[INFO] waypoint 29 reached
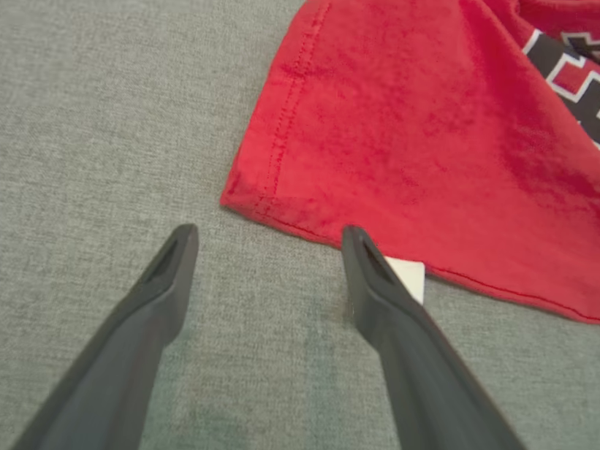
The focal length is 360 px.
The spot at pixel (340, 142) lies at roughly 15.8 centimeters from the camera.
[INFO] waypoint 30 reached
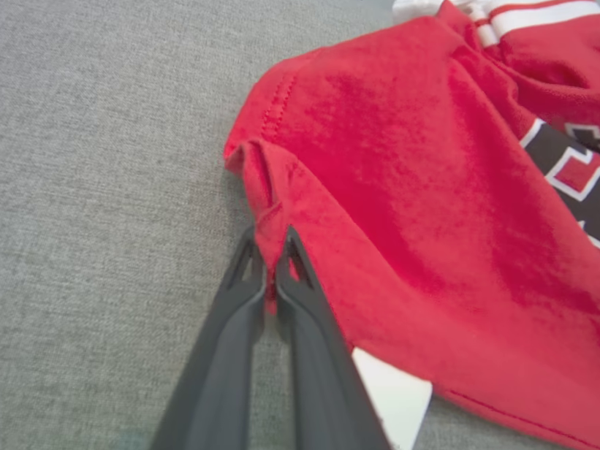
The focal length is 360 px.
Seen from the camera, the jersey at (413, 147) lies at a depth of 14.5 centimeters.
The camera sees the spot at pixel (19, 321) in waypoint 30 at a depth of 9.6 centimeters.
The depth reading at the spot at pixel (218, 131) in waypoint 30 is 15.4 centimeters.
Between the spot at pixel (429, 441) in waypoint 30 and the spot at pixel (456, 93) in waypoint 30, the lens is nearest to the spot at pixel (429, 441) in waypoint 30.
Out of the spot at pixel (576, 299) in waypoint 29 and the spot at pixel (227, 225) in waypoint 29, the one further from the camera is the spot at pixel (576, 299) in waypoint 29.
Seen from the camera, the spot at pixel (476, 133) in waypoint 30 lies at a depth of 15.4 centimeters.
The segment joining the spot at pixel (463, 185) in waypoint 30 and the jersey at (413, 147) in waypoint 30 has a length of 2.8 centimeters.
